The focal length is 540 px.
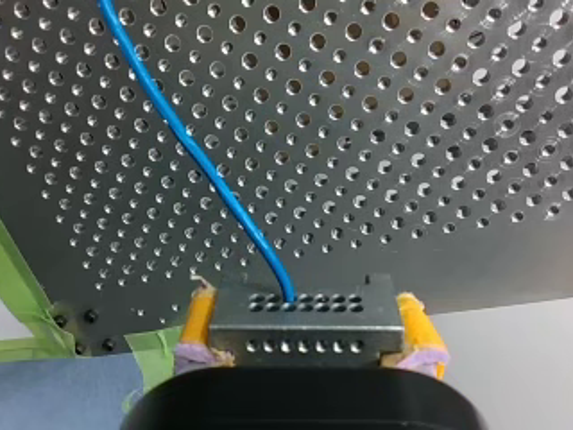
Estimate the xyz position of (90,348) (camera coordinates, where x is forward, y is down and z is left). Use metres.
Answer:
(0.451, 0.111, 0.163)

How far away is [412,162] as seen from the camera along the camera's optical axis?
0.324m

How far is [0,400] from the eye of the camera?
0.593m

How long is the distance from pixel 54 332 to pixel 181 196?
18.7 cm

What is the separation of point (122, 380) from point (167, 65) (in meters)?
0.386

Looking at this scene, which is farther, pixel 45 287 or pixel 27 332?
pixel 27 332

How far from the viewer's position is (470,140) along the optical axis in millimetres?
309

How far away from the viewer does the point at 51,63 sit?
331 millimetres

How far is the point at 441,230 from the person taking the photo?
341 mm

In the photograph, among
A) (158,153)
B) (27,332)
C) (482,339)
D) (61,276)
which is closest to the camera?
(158,153)

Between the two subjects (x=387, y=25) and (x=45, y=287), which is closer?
(x=387, y=25)

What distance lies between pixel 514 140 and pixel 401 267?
10.8cm

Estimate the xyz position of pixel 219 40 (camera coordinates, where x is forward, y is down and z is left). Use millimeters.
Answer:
(306, -97, 37)

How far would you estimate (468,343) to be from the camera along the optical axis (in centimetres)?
38.7

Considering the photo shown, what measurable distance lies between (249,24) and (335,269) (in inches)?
6.60

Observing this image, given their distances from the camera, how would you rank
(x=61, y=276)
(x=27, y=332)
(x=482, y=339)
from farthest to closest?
1. (x=27, y=332)
2. (x=61, y=276)
3. (x=482, y=339)

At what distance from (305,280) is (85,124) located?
0.178 metres

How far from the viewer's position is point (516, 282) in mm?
350

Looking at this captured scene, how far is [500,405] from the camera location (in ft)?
1.355

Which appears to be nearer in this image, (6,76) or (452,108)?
(452,108)

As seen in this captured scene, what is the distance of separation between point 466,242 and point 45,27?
28.5cm

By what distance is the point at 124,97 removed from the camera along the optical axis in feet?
1.099

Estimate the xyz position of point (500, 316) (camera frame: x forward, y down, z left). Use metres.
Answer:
(0.368, 0.070, -0.148)
